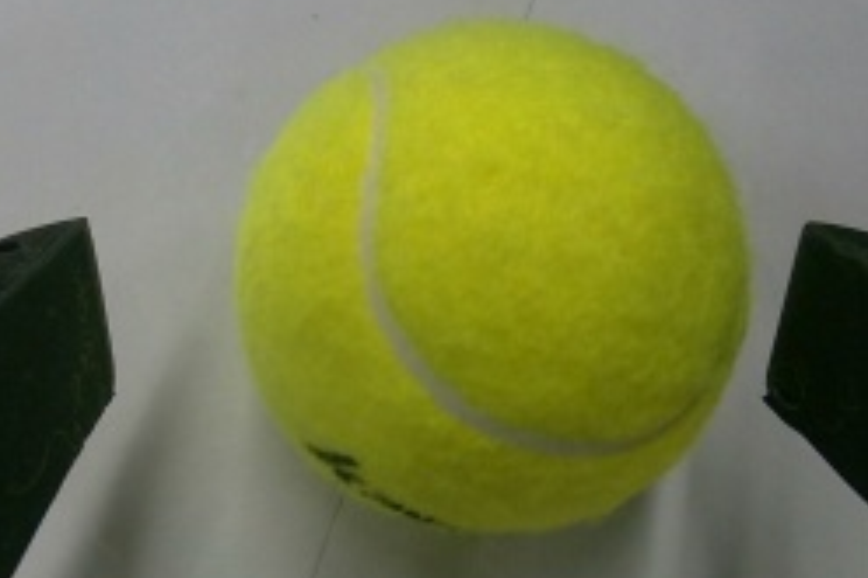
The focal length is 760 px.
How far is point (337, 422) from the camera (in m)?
0.084
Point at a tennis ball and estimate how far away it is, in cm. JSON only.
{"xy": [491, 243], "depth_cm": 7.4}
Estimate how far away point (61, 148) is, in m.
0.142
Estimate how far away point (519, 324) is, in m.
0.074
